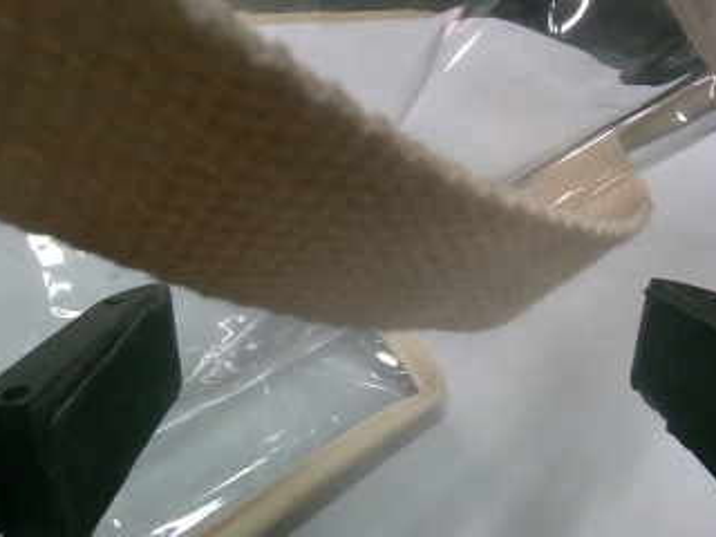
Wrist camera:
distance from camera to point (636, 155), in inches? around 4.7 in
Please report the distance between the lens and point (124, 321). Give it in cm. around 7.4 cm
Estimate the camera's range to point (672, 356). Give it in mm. around 78 mm
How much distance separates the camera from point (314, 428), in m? around 0.156 m
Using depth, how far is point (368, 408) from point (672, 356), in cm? around 10.4 cm
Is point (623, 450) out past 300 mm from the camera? no
